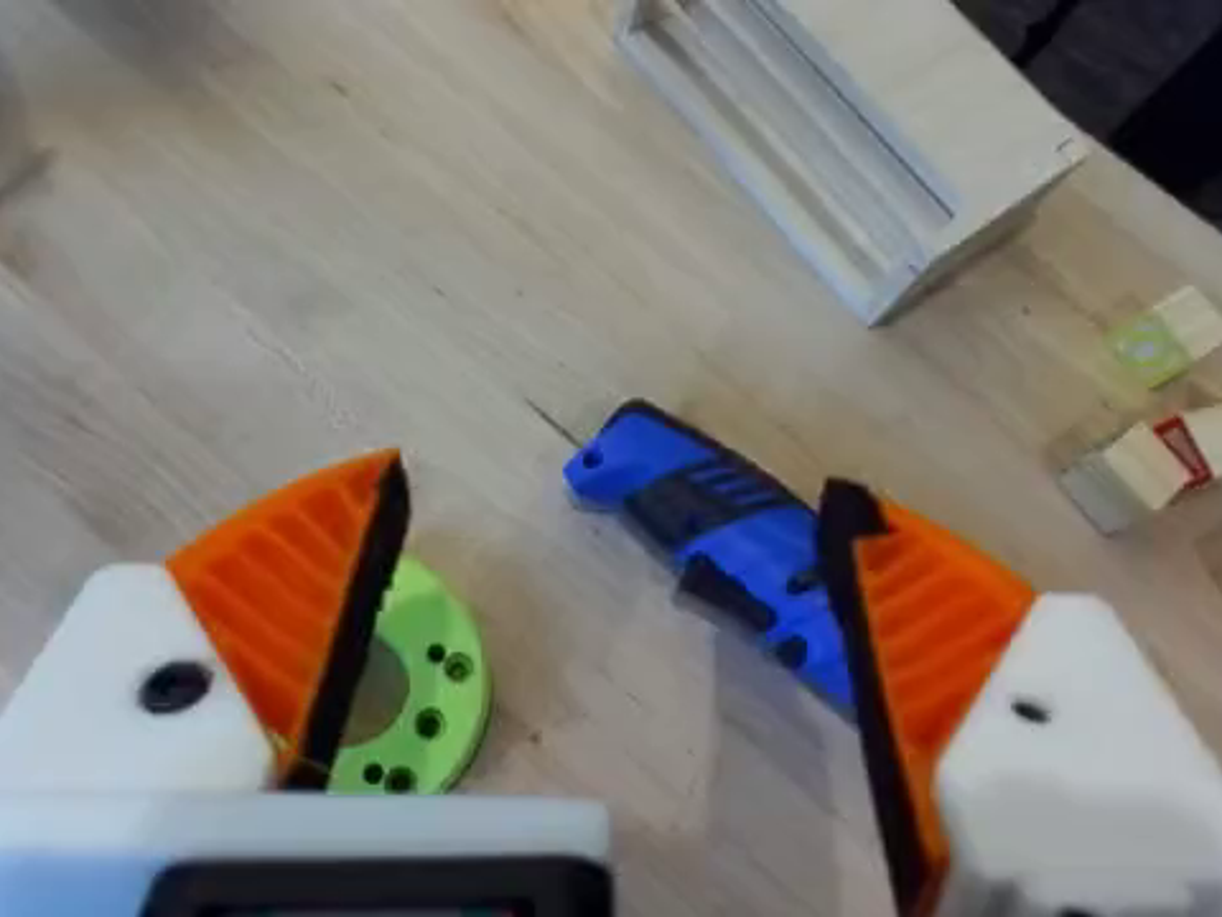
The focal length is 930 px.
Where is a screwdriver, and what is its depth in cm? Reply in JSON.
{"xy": [724, 533], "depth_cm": 31.4}
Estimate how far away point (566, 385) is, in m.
0.37
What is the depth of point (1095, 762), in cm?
14.6
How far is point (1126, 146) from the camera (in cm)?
139.6
